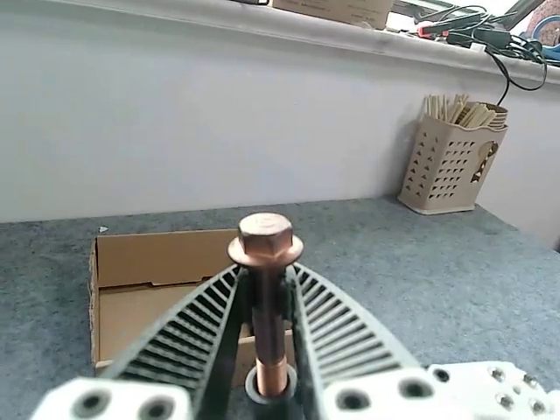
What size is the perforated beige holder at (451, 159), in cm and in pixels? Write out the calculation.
Real size: about 15.6 cm
Edges: (438, 212), (462, 128)
Size in pixels = sqrt((462 - 438)^2 + (212 - 128)^2) = 87 px
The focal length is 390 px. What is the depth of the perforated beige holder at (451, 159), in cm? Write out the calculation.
Depth = focal length * real size / size in pixels = 390 * 15.6 / 87 = 69.9 cm
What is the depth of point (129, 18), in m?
0.41
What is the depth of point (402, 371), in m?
0.08
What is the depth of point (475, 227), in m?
0.68
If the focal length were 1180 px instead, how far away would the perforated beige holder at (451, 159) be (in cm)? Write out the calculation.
Depth = focal length * real size / size in pixels = 1180 * 15.6 / 87 = 211.6 cm
